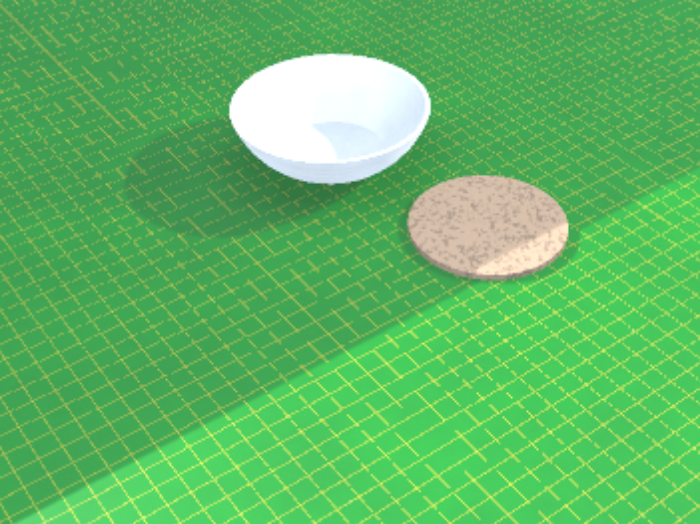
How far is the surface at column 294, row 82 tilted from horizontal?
60 deg.

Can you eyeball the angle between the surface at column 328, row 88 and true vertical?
37 deg.

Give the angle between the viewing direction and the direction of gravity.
49 deg.

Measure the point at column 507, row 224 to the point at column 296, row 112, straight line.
7.1 inches.

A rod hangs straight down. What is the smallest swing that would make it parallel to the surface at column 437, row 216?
90 deg.

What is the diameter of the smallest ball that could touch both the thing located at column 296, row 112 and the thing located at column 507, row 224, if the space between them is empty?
1.1 inches.

